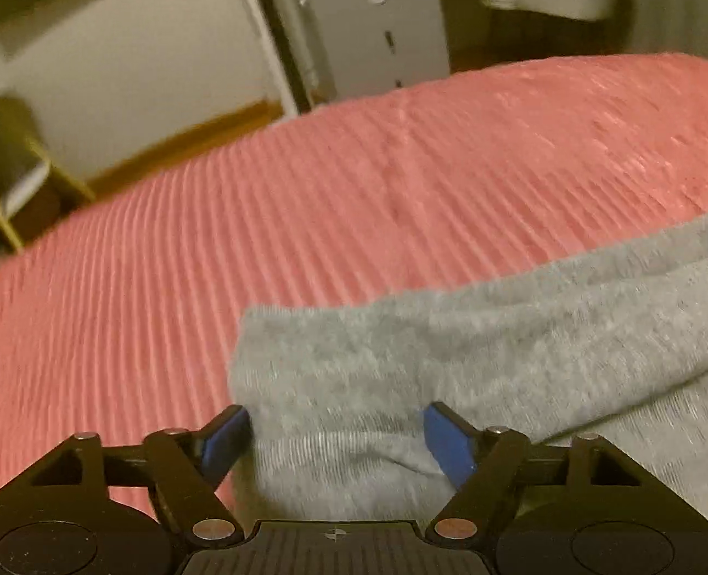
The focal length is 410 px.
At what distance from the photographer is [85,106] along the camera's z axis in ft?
5.07

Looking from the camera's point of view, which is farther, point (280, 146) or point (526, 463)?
point (280, 146)

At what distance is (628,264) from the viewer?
186 mm

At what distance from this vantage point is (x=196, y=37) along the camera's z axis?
4.984ft

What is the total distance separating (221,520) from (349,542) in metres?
0.02

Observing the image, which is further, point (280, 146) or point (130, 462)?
point (280, 146)

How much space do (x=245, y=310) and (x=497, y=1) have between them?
5.401ft

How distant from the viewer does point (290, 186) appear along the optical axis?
32.5 centimetres

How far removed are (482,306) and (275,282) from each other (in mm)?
129

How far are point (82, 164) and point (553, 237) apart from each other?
7.326 feet

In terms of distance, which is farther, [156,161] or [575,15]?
[156,161]

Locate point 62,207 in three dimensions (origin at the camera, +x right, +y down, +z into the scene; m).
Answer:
(-1.511, -0.450, 1.710)

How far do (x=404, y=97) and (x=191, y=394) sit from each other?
356 mm

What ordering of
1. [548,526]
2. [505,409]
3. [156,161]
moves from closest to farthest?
[548,526] < [505,409] < [156,161]

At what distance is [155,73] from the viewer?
157.2 cm

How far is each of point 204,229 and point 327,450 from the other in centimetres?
22.6

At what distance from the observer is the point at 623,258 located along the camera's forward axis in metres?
0.19

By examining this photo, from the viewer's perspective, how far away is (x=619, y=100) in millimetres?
345

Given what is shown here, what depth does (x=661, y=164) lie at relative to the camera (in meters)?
0.26

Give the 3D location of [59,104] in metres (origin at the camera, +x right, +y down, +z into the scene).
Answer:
(-1.433, -0.947, 1.479)

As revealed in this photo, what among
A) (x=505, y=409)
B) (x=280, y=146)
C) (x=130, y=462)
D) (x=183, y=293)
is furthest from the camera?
(x=280, y=146)

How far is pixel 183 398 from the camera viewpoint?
8.45 inches

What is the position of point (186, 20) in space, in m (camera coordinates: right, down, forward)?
(-0.731, -1.236, 1.446)
